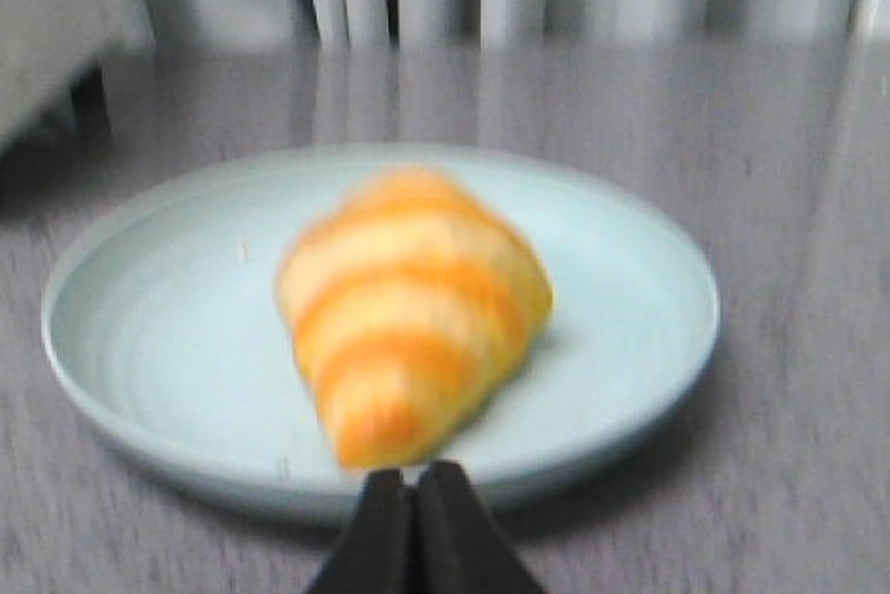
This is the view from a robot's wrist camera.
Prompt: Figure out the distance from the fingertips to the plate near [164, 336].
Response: approx. 203 mm

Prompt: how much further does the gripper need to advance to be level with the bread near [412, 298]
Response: approx. 137 mm

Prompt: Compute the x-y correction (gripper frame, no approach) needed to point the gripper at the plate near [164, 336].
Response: left 82 mm; down 51 mm

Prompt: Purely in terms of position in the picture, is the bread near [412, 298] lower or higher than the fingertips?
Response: higher

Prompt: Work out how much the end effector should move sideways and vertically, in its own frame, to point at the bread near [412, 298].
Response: left 1 mm; down 22 mm

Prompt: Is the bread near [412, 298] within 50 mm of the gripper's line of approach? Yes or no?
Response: yes

